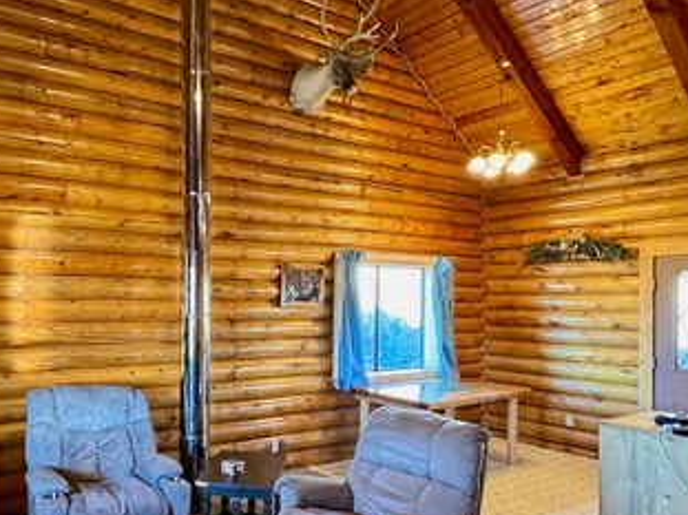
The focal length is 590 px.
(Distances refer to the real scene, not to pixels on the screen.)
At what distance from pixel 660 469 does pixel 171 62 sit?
4298mm

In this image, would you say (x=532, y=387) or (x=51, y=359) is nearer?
(x=51, y=359)

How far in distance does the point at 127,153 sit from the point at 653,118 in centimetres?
490

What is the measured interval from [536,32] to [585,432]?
4010 millimetres

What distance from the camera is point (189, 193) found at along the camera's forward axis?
14.1ft

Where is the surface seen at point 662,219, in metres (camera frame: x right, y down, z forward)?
(2.93, -0.32, 6.53)

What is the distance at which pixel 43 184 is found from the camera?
396 centimetres

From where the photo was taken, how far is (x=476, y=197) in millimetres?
7634

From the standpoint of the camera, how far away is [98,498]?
2.96 meters

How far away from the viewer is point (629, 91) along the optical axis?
6.20 meters

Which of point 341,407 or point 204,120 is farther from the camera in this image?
point 341,407

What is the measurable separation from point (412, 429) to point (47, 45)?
3631mm

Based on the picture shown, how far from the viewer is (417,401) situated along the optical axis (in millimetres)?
5517

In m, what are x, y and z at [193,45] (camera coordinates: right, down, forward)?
(-1.17, -1.60, 4.42)

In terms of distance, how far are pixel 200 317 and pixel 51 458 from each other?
1.43 m

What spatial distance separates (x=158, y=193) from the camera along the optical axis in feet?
15.1

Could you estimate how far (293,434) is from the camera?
5.54 metres

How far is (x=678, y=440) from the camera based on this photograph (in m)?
3.40

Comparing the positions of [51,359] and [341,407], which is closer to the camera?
[51,359]

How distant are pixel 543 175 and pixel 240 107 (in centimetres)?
370

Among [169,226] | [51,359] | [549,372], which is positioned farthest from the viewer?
[549,372]

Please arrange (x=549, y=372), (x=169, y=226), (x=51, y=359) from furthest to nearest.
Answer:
1. (x=549, y=372)
2. (x=169, y=226)
3. (x=51, y=359)

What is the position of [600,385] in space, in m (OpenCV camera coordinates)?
(2.52, 1.36, 6.71)
